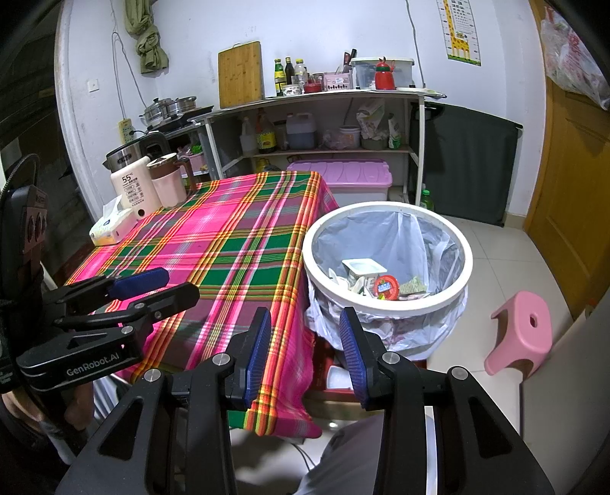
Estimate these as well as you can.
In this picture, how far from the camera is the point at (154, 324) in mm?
249 millimetres.
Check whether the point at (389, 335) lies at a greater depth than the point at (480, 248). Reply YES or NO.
NO.
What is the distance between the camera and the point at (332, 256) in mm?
395 millimetres.
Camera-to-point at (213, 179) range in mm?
1143 millimetres.
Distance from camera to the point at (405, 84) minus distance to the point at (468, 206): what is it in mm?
-345 millimetres.
